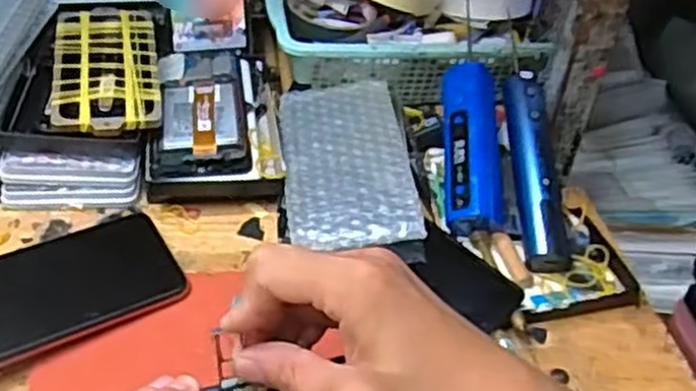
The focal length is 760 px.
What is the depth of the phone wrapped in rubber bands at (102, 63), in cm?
61.5
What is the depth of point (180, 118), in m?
0.613
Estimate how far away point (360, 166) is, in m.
0.564
